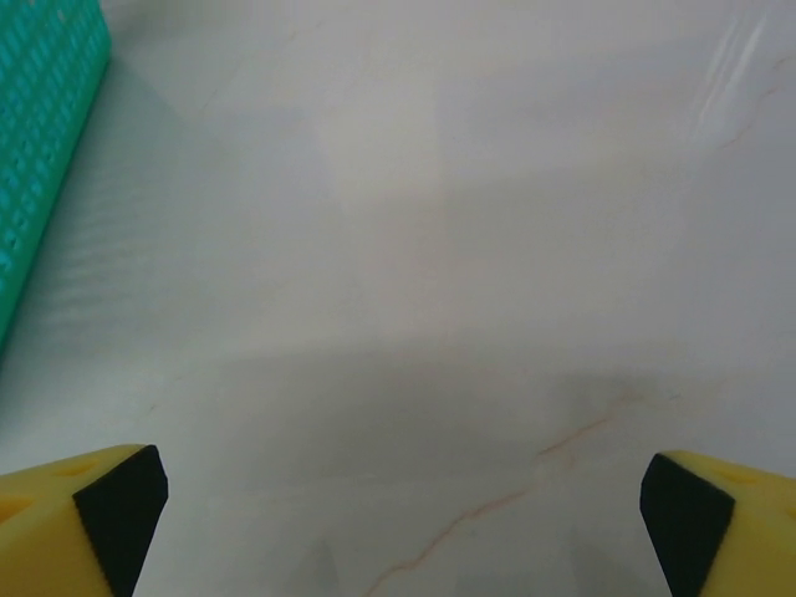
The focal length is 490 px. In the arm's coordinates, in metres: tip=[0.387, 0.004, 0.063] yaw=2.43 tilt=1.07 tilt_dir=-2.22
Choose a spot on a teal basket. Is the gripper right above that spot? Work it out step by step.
Teal basket: at (54, 40)
Where the gripper would land: (423, 520)
Gap right in the image: about -0.164 m
Gap up in the image: about 0.203 m
Image right, in the arm's axes = (cos(yaw), sin(yaw)) = (cos(2.43), sin(2.43)) = (-0.757, 0.653)
Image up, in the arm's axes = (-sin(yaw), cos(yaw)) = (-0.653, -0.757)
Move = gap right * image right + gap up * image up = -0.164 * (-0.757, 0.653) + 0.203 * (-0.653, -0.757) = (-0.008, -0.261) m
Target = tip + move = (0.387, 0.004) + (-0.008, -0.261) = (0.379, -0.257) m
Length of the move = sqrt((-0.008)^2 + (-0.261)^2) = 0.261 m
Lined up (within 0.02 m)? 0.261 >= 0.02, so no
